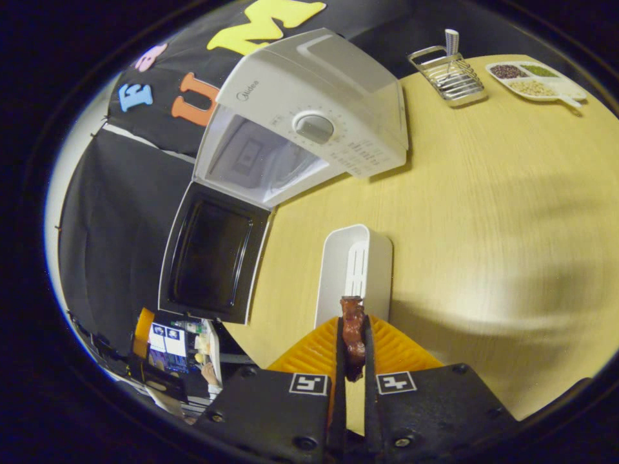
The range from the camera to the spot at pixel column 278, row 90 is 154 mm.
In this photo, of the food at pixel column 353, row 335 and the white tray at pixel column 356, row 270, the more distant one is the white tray.
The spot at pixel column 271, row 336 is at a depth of 378 mm.
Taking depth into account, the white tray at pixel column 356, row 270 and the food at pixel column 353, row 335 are 135 mm apart.
